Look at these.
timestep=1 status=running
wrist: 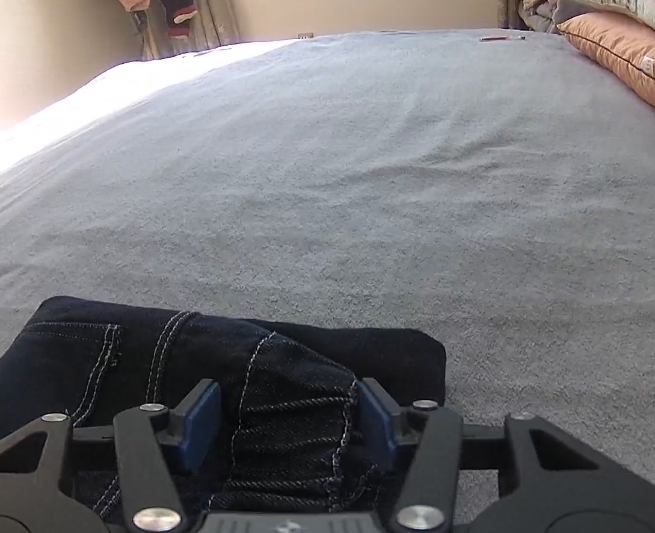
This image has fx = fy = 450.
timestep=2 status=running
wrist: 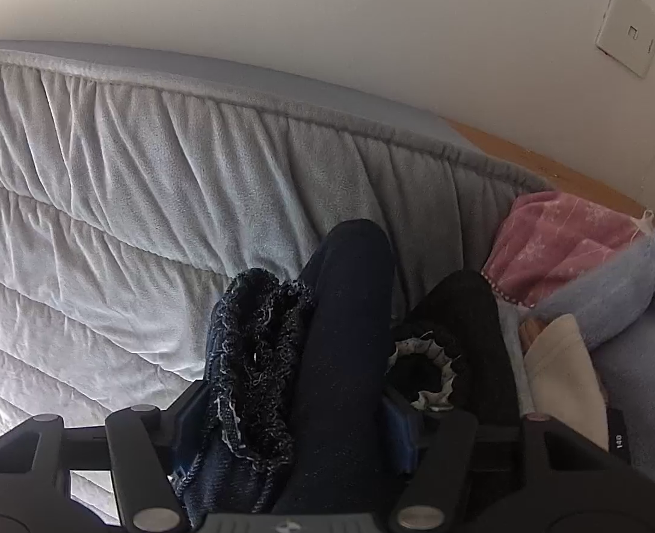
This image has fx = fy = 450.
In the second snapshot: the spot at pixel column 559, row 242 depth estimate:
26 cm
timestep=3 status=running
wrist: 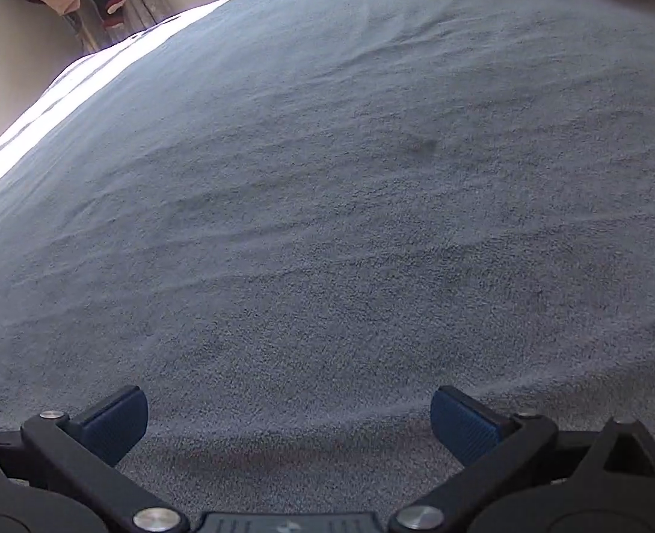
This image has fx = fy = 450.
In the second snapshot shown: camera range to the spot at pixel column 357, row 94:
38 cm
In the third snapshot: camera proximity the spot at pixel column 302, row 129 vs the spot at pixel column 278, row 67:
the spot at pixel column 302, row 129
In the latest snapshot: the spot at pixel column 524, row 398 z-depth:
19 cm
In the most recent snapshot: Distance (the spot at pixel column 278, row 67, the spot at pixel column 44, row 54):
228 cm
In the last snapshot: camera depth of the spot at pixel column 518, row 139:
32 cm
